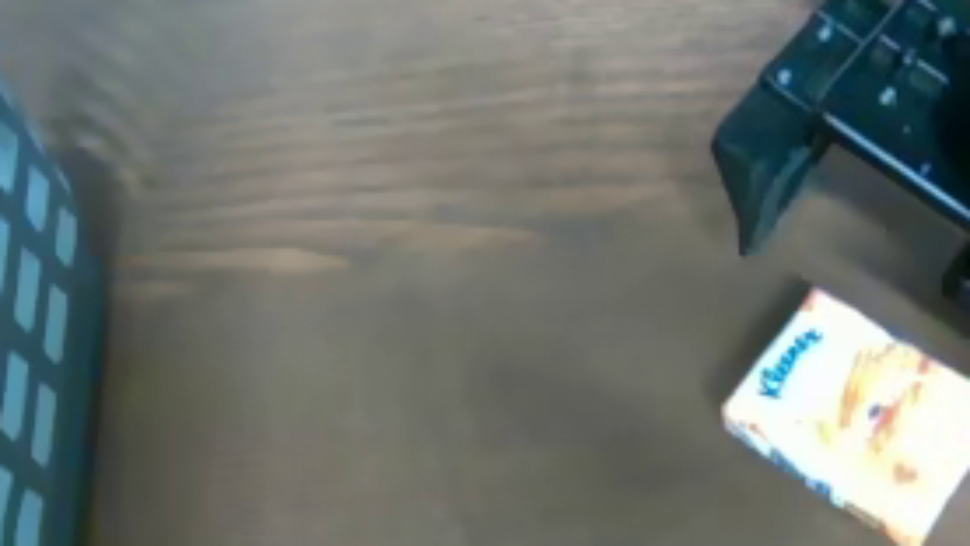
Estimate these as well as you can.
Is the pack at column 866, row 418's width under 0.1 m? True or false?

true

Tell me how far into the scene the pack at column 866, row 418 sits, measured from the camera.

0.358 m

